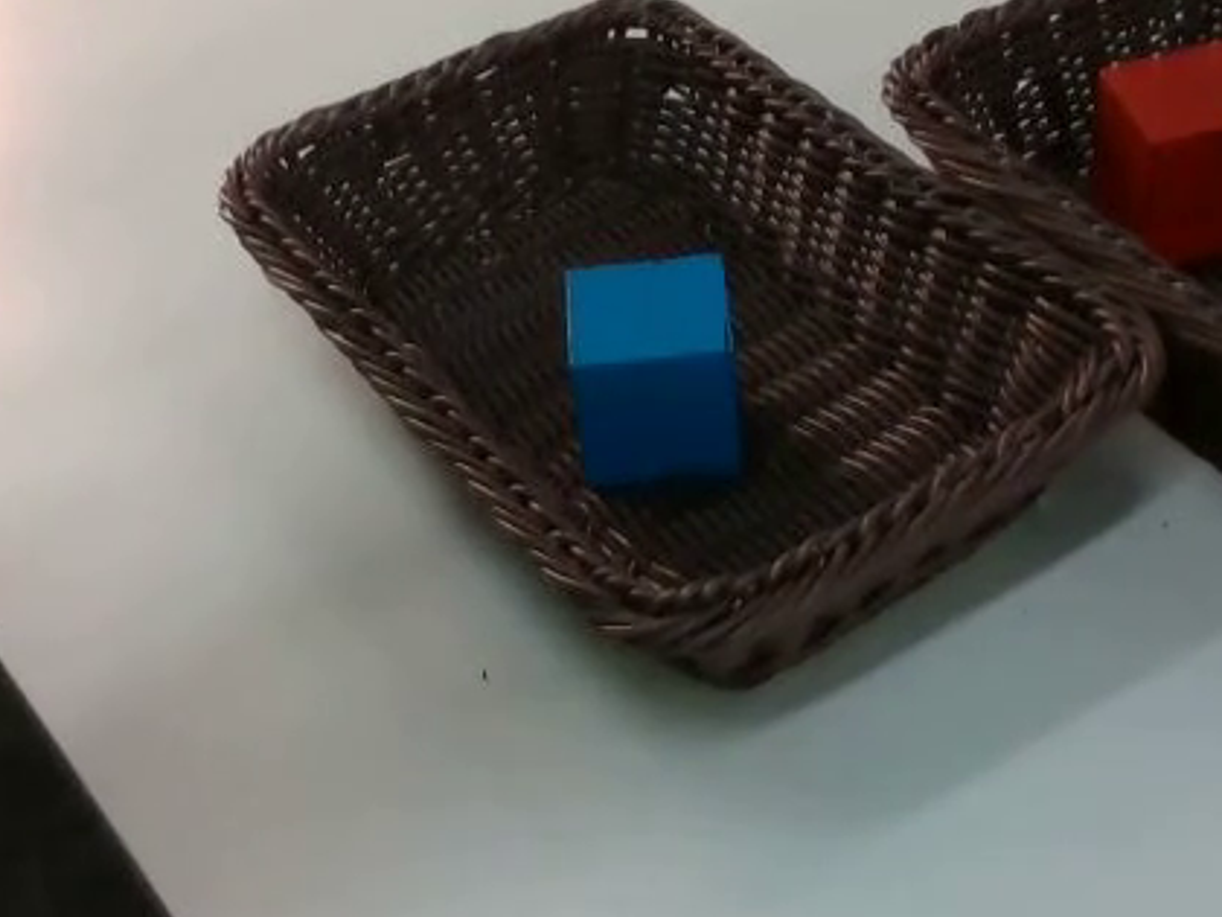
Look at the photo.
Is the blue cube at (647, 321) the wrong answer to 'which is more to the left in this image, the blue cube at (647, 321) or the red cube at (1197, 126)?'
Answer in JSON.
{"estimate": "no"}

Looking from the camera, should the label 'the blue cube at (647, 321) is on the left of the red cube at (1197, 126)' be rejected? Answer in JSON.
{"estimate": "no"}

